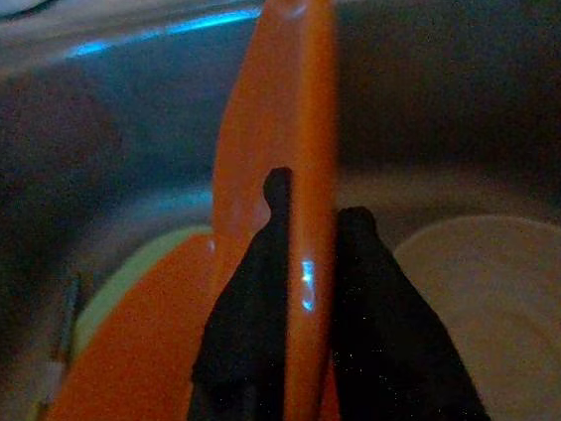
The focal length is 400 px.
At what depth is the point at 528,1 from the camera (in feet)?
0.78

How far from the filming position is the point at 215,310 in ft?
0.22

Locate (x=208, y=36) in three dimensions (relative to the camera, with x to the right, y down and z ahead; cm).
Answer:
(-5.2, -12.4, 27.9)

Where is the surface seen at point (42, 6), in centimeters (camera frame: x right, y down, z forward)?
(-19.9, -17.0, 32.6)

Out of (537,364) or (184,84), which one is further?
(184,84)

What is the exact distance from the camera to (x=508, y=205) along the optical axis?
29.6 cm

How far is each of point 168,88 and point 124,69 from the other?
0.111 feet

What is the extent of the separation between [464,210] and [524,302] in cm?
8.1

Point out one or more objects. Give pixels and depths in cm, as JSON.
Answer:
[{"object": "pale plate", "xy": [503, 301], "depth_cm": 25.2}]

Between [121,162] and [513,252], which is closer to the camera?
[513,252]

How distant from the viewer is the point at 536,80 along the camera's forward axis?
0.26 m

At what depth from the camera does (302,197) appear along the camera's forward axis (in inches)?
2.68

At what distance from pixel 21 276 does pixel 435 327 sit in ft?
1.08

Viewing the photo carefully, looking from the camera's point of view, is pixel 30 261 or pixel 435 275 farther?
pixel 30 261

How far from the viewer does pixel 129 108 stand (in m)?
0.31

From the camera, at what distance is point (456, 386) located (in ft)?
0.18

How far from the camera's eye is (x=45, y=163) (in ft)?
1.01

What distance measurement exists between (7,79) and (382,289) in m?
0.32
